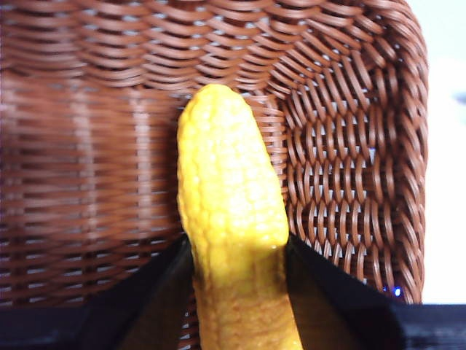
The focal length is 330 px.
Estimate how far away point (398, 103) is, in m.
0.149
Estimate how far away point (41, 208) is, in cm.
13.6
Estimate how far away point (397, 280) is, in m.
0.152
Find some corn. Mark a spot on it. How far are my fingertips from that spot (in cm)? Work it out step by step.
Where the fingertips would meet: at (238, 242), depth ≈ 13.3 cm
Corn: at (229, 197), depth ≈ 11.6 cm
Forward = object depth - fingertip depth = 11.6 - 13.3 = -1.7 cm
Right of the fingertips ≈ -0.3 cm
Down from the fingertips ≈ -1.9 cm
Total distance = sqrt(forward^2 + right^2 + down^2) = sqrt((-1.7)^2 + (-0.3)^2 + (-1.9)^2) = 2.6 cm
